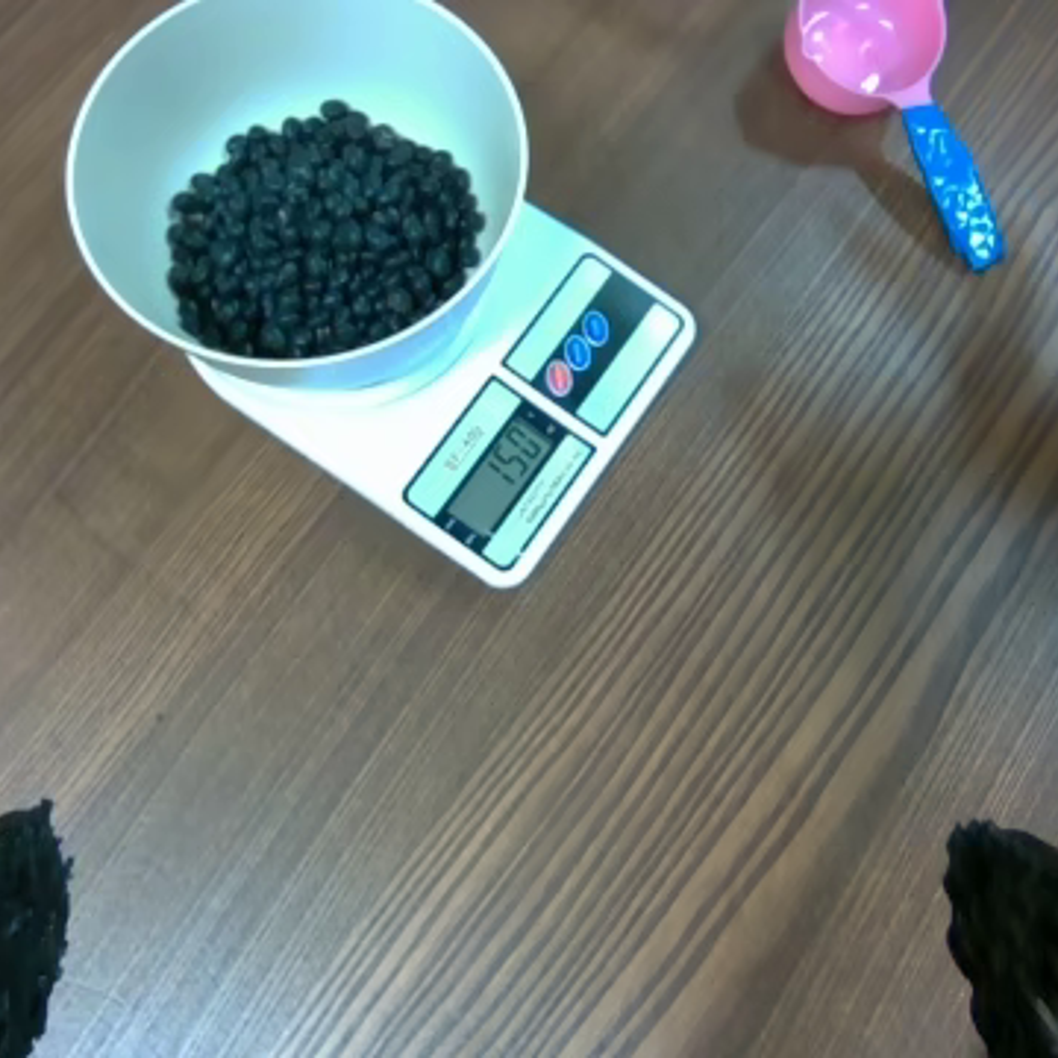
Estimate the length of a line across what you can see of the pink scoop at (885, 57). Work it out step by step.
True size ≈ 7.1 cm
Endpoints: (789, 57), (938, 57)
Size in the image = 938 - 789 = 149 px
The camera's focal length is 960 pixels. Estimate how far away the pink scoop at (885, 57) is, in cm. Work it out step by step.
Distance from the camera = focal length × true size / size in the image = 960 × 7.1 / 149 = 45.7 cm
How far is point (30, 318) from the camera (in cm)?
44.0
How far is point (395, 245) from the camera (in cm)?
38.1
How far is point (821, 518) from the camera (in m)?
0.422
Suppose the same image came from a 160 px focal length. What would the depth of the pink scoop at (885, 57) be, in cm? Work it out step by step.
Distance from the camera = focal length × true size / size in the image = 160 × 7.1 / 149 = 7.6 cm
